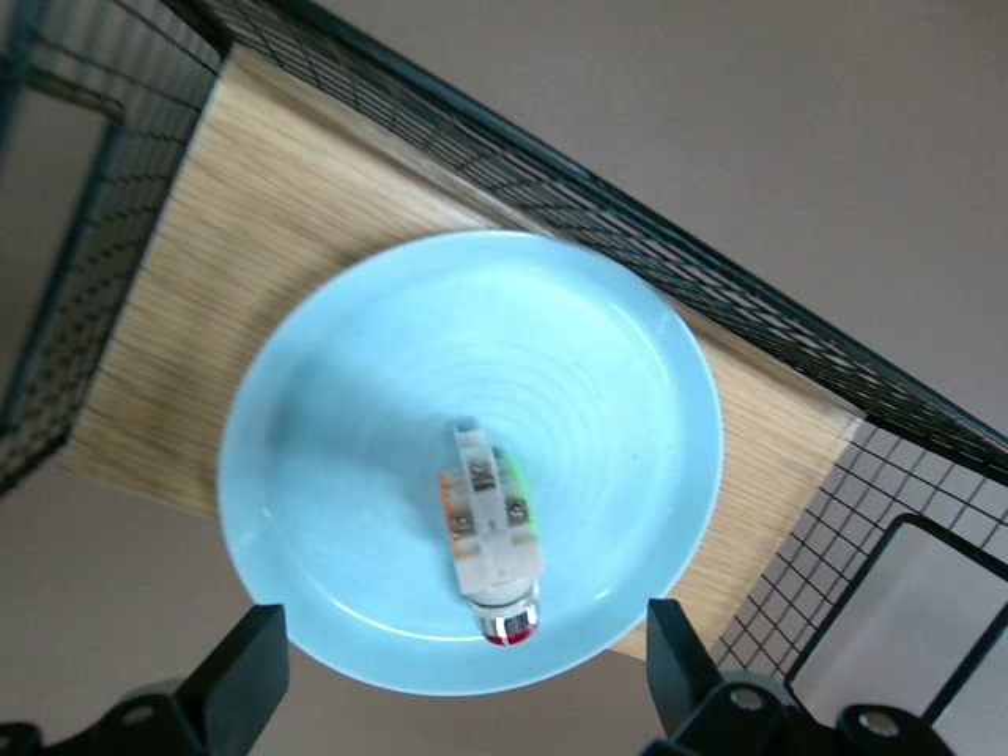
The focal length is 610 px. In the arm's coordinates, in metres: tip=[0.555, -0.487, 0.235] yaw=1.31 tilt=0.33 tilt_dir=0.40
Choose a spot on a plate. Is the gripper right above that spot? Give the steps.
Plate: at (526, 334)
Going straight down, the gripper lands at: (449, 519)
Gap right in the picture: about 0.036 m
Gap up in the picture: about 0.055 m
Picture right, in the arm's axes = (cos(yaw), sin(yaw)) = (cos(1.31), sin(1.31)) = (0.258, 0.966)
Picture up, in the arm's axes = (-sin(yaw), cos(yaw)) = (-0.966, 0.258)
Move = gap right * picture right + gap up * picture up = 0.036 * (0.258, 0.966) + 0.055 * (-0.966, 0.258) = (-0.044, 0.049) m
New position = tip + move = (0.555, -0.487) + (-0.044, 0.049) = (0.511, -0.438) m
Distance to move = sqrt((-0.044)^2 + 0.049^2) = 0.066 m
Lined up (within 0.02 m)? 0.066 >= 0.02, so no
